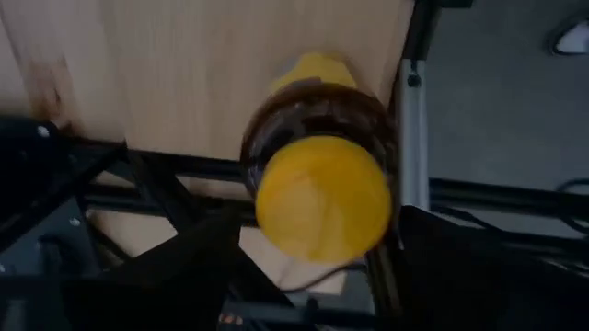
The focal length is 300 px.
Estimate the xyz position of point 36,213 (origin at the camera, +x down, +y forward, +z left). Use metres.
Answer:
(0.046, 0.296, 0.262)

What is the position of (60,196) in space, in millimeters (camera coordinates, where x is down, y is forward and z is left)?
(28, 298, 239)

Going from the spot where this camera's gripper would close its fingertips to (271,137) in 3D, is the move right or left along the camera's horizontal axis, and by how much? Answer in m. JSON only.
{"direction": "left", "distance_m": 0.020}

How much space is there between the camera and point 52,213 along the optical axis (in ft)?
1.02

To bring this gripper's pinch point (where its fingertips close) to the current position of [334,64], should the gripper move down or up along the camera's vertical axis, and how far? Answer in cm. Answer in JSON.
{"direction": "up", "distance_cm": 7.7}

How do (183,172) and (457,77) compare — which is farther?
(457,77)

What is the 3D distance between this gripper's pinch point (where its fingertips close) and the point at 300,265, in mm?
264

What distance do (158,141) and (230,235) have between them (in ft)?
0.60

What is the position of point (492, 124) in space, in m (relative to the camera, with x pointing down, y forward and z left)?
(-0.049, 0.329, -0.218)

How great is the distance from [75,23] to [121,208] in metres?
0.18

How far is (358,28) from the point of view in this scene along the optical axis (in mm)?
197

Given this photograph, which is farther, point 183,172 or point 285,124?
point 183,172

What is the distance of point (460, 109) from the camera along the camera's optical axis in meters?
0.32

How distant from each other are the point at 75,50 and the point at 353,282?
387mm

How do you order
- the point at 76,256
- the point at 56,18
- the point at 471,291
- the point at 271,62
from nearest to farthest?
the point at 471,291, the point at 271,62, the point at 56,18, the point at 76,256

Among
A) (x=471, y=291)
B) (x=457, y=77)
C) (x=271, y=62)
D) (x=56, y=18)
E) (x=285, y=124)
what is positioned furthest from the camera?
(x=457, y=77)

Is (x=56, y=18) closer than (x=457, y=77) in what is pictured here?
Yes

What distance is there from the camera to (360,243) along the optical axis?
103 mm

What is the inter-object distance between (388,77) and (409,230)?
148 mm

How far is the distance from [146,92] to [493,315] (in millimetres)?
241

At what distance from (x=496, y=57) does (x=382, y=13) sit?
17.9cm

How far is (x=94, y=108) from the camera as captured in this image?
0.28m

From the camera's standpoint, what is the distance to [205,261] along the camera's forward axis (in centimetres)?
7.3

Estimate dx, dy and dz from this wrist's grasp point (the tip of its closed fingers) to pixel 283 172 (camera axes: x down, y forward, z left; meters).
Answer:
(-0.018, -0.013, 0.014)

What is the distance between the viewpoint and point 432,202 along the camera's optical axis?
0.29 m

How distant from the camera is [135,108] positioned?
23.1 centimetres

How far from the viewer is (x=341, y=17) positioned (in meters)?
0.19
